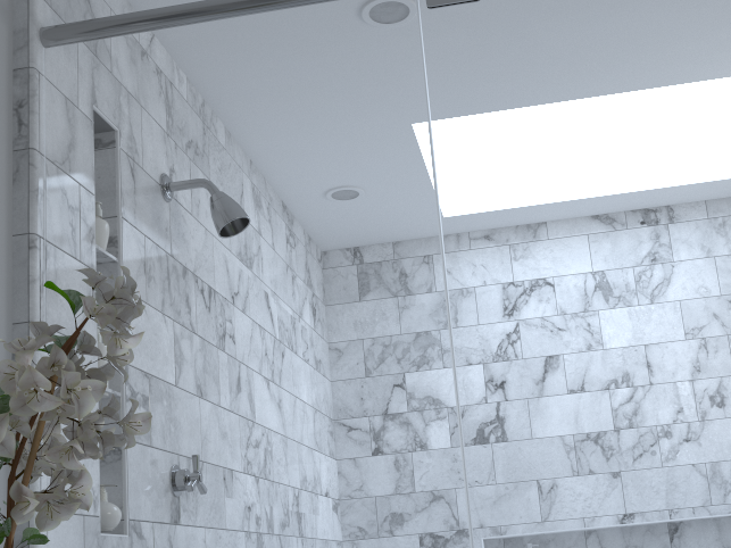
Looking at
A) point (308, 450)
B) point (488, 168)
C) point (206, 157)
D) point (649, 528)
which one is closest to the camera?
point (649, 528)

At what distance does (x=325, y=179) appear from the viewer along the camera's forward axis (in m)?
6.74

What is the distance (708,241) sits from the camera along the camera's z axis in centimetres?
642

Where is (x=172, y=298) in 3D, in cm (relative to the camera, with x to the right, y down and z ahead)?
(-107, 14, 565)

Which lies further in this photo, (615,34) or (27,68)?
(615,34)

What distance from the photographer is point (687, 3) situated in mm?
5889

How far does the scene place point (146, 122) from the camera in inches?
244

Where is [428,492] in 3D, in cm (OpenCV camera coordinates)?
(38, 132, 599)

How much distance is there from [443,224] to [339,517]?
2.12m

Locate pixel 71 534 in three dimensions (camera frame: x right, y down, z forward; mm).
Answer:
(-1336, 1185, 4574)

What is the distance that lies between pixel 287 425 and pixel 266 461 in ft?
1.21

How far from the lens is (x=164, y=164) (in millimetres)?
6120

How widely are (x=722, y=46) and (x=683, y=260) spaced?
4.38 feet

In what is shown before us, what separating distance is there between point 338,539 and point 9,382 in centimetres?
493

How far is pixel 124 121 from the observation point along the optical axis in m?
6.10

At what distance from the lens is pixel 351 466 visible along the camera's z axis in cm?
625

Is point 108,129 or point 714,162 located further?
point 714,162

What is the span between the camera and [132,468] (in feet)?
16.1

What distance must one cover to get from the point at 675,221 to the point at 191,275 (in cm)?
314

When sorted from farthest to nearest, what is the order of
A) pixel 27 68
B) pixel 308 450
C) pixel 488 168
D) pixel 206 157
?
pixel 488 168 > pixel 206 157 > pixel 308 450 > pixel 27 68

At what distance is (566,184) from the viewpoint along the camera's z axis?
673cm

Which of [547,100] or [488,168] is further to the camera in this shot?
[488,168]

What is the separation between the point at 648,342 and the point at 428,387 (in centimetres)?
140
